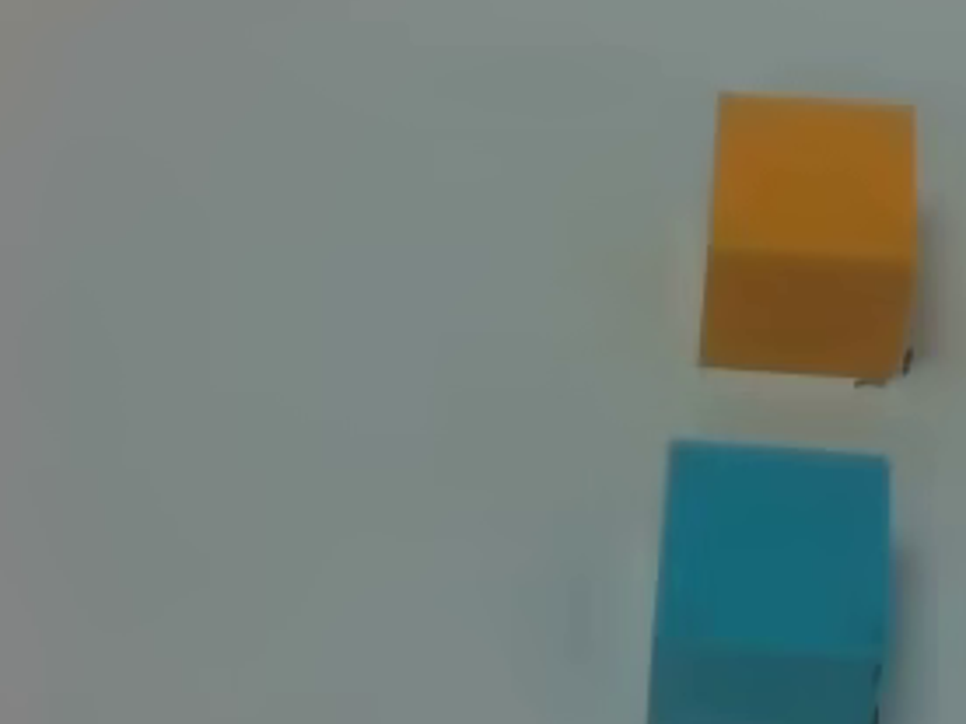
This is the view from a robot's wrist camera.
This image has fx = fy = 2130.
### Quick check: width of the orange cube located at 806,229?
4.0 centimetres

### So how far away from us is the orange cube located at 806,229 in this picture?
41.1 centimetres

